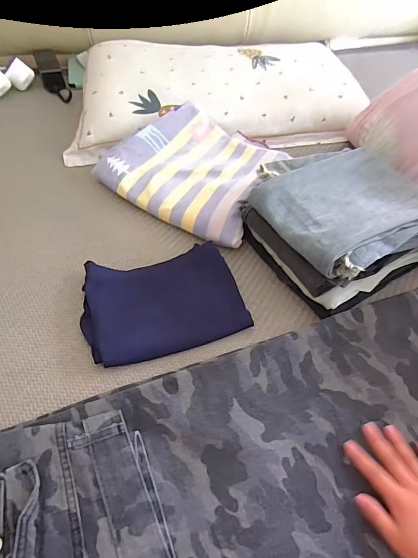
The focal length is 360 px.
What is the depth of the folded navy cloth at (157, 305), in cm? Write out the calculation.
Opposite edges: (80, 327), (244, 301)
Real size: about 25.3 cm
Size in the image = sqrt((244 - 80)^2 + (327 - 301)^2) = 166 px
Distance from the camera = focal length * real size / size in the image = 360 * 25.3 / 166 = 54.9 cm
